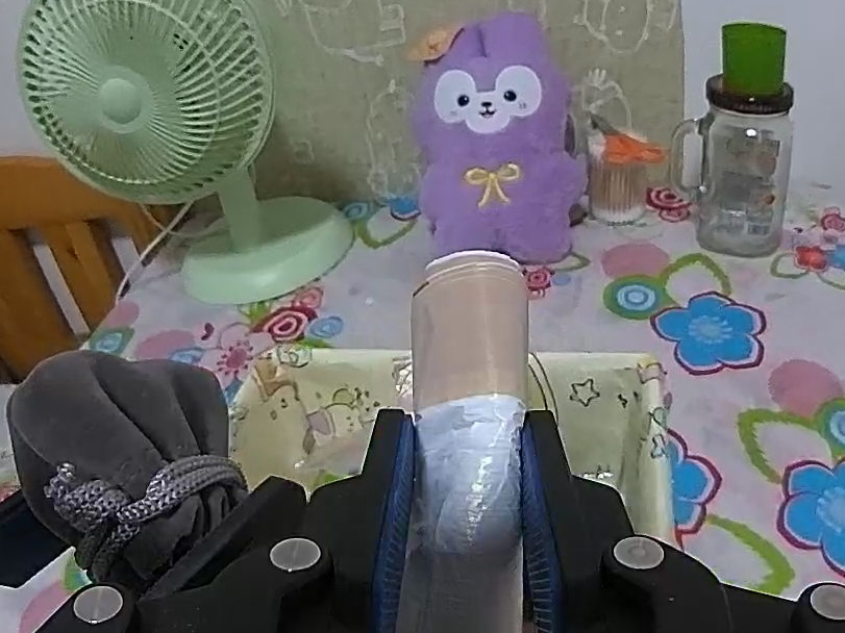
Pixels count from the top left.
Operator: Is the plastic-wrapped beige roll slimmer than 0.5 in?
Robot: No
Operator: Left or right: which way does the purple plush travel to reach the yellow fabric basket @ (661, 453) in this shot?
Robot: right
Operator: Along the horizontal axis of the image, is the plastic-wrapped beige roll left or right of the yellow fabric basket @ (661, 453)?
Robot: left
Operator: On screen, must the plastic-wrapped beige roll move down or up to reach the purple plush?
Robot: up
